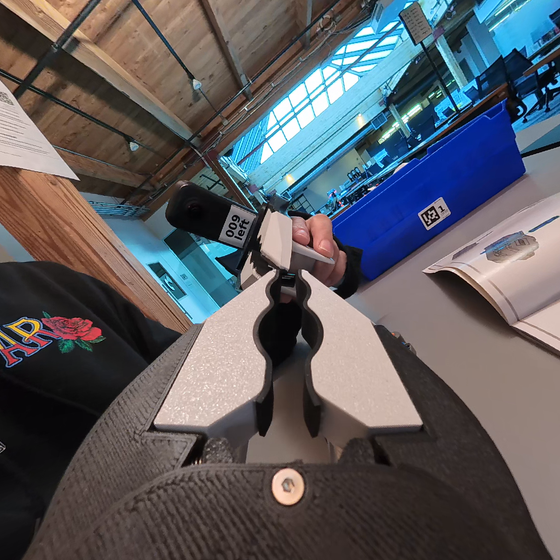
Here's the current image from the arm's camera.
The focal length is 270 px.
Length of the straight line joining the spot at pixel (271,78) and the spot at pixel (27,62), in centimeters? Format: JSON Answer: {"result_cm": 351.3}
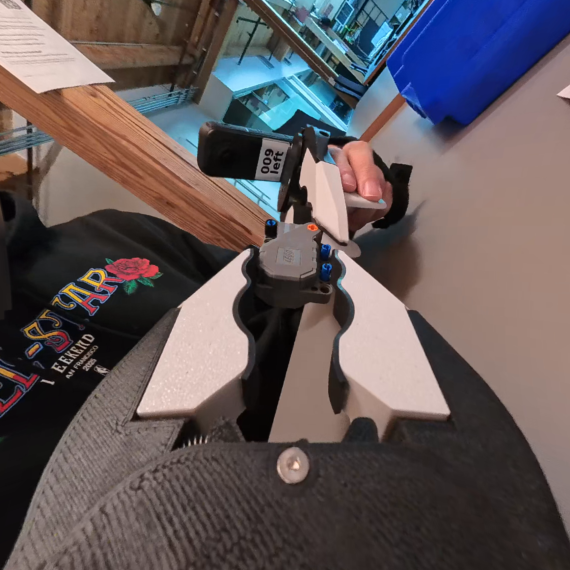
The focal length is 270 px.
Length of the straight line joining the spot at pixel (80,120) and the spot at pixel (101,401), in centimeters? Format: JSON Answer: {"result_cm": 104.1}
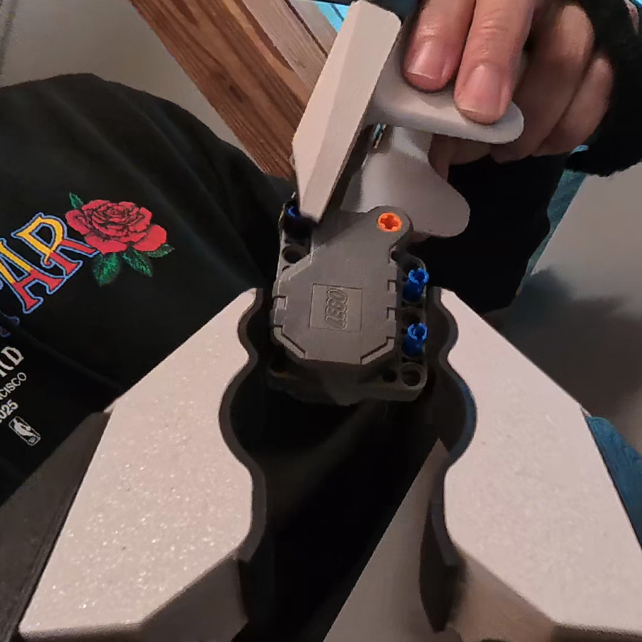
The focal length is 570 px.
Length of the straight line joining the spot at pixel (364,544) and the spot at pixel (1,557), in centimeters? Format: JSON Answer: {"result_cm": 25.5}
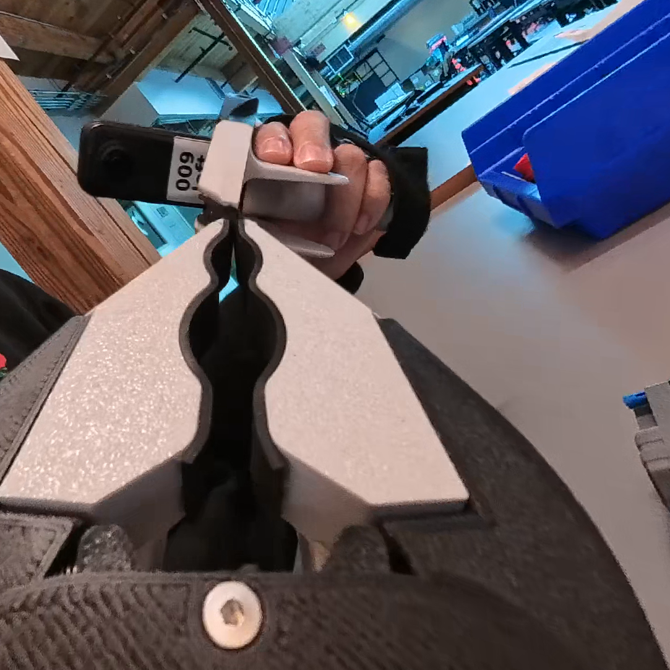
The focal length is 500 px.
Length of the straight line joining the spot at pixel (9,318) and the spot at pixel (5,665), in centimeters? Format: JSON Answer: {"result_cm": 38.6}
